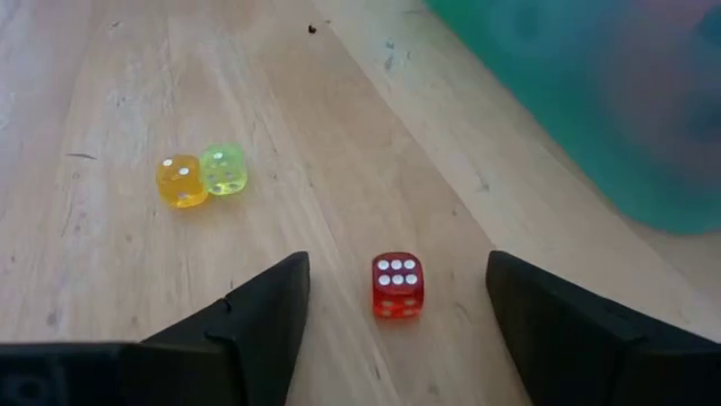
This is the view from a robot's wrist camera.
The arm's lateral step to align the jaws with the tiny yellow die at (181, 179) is 6.9 centimetres to the left.
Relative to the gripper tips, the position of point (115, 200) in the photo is higher.
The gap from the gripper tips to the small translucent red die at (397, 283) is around 1.5 centimetres.
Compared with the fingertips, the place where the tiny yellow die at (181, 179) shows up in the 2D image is higher.
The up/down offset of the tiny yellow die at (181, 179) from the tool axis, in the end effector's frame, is 2.2 centimetres up.
